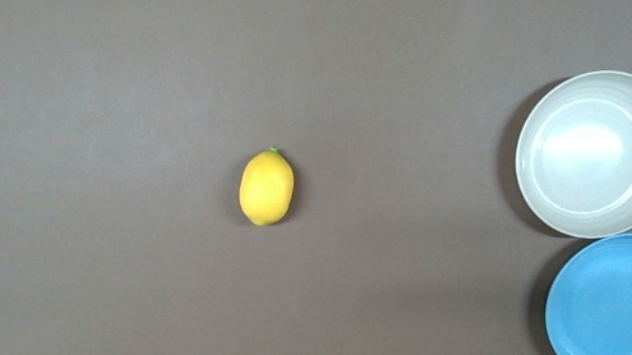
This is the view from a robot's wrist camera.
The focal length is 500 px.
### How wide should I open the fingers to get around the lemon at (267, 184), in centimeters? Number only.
5.8

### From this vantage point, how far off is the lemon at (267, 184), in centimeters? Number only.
56.8

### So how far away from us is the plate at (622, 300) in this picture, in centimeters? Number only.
63.6

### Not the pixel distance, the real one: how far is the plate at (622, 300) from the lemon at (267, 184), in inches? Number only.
19.0

